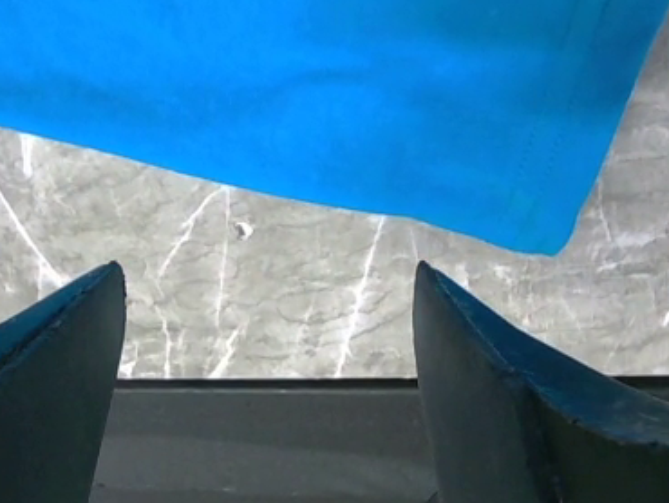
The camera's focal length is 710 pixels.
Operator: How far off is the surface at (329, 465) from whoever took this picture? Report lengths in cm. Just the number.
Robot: 31.4
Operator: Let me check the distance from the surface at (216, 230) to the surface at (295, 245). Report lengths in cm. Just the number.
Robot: 2.9
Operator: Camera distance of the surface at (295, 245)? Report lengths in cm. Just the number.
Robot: 25.1
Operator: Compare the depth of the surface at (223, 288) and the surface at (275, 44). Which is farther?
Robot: surface at (223, 288)
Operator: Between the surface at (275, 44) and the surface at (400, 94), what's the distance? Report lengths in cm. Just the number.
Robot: 3.9
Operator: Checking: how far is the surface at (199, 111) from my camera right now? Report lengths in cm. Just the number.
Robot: 22.0
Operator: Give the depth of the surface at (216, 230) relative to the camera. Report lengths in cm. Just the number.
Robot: 25.3
